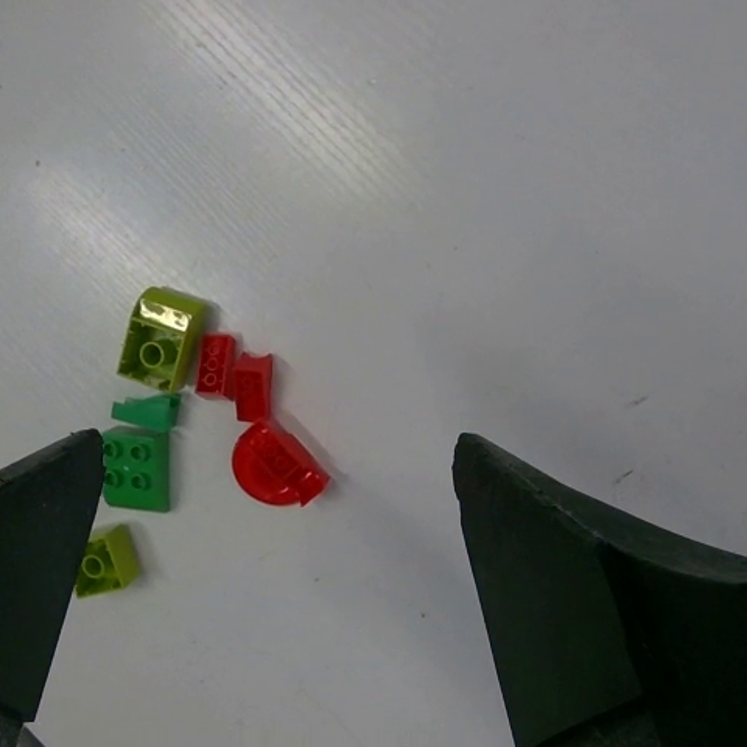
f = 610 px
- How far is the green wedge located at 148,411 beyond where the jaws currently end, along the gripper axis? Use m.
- About 0.108 m, forward only.
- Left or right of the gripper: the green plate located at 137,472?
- Left, that's it.
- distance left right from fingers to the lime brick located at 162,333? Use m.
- About 0.066 m left.
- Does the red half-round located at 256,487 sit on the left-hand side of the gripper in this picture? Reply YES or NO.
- YES
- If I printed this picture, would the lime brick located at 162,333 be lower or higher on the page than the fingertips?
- In the picture, the lime brick located at 162,333 appears higher than the fingertips.
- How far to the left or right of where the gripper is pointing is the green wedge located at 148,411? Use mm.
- Maybe 74 mm left.
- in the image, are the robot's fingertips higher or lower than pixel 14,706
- The robot's fingertips are higher in the image.
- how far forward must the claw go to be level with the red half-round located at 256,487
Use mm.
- About 76 mm.
